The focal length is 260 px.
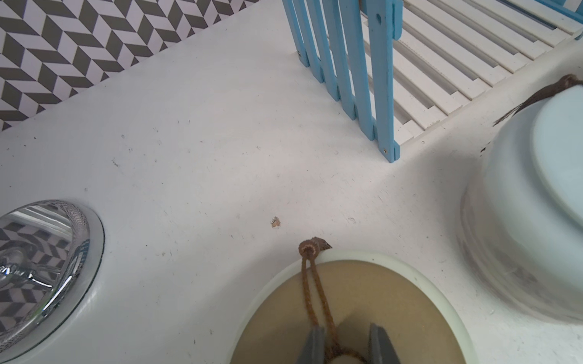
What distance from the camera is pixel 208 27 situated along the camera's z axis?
0.486 metres

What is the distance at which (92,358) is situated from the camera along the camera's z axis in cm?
25.2

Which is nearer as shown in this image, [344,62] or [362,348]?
[362,348]

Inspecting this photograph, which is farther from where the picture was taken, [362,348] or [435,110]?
[435,110]

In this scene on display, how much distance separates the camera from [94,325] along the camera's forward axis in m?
0.266

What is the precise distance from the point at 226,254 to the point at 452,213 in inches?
8.47

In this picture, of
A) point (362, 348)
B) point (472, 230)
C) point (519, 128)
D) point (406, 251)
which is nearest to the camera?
point (362, 348)

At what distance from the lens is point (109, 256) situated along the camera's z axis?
298 millimetres

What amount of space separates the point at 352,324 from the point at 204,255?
20.1cm

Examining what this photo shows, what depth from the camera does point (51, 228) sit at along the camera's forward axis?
1.047 feet

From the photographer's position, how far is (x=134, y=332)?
0.824ft

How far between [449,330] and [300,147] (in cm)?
22.6

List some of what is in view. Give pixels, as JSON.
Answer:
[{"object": "brown cord", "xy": [309, 249]}]

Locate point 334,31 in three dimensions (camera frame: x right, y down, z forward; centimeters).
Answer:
(4.0, -12.6, 22.8)

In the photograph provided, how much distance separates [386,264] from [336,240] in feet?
0.392

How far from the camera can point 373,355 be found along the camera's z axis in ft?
0.229

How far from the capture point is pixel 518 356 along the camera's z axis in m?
0.154

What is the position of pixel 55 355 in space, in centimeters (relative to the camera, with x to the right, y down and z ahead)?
(-20.9, 14.6, 26.5)
